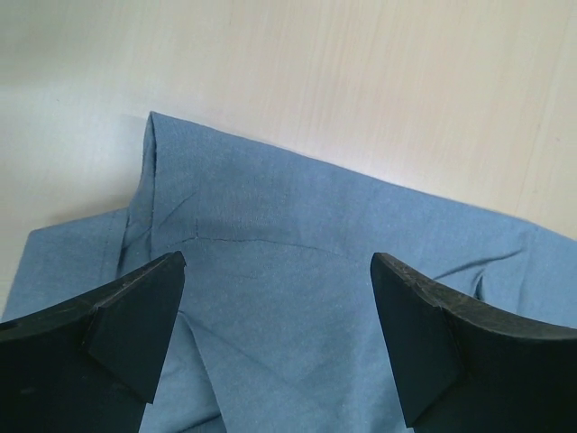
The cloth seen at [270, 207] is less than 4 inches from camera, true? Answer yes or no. No
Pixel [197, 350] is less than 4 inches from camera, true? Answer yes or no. No
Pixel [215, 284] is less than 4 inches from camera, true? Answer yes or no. No
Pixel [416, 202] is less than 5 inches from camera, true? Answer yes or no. No
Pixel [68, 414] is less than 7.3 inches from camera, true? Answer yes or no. Yes
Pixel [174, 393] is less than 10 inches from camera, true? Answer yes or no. Yes
